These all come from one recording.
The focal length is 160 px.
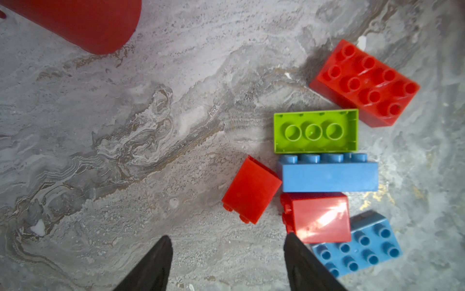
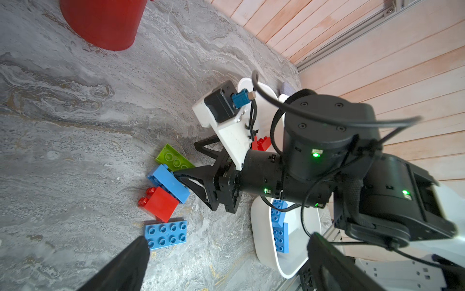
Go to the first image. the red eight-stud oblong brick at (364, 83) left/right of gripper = right
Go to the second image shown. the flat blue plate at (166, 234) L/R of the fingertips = left
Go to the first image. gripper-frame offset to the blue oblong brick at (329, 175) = 0.075 metres right / 0.020 metres up / 0.034 metres forward
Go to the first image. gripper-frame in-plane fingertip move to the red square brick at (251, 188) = 0.020 metres right / 0.007 metres up
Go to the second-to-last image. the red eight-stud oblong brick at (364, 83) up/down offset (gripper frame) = 0.075 metres up
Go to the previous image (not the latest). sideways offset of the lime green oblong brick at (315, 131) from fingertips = 0.074 metres right
